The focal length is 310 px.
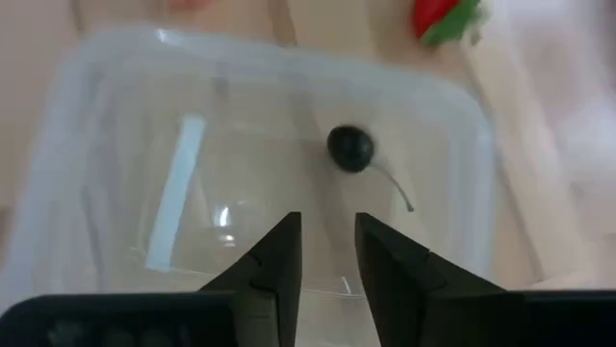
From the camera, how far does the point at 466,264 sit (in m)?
0.174

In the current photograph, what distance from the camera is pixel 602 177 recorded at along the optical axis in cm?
18.7

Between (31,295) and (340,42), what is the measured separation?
21.3 cm

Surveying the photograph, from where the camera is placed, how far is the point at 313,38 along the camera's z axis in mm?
186

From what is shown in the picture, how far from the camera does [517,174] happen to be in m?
0.183

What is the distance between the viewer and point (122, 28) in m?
0.180

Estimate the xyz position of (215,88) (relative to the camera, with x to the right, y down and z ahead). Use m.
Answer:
(-0.050, -0.047, 0.173)

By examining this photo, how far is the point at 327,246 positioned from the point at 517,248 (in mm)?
109

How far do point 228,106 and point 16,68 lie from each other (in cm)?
11.9

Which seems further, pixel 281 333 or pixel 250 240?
pixel 250 240

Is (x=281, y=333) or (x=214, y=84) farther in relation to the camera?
(x=214, y=84)

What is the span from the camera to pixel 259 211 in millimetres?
168

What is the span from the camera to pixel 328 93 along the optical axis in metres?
0.180

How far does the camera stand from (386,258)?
0.080 metres

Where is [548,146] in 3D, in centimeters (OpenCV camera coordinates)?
(14.6, -1.6, 18.7)

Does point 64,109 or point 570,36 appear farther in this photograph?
point 570,36

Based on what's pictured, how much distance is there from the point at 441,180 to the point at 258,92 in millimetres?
115
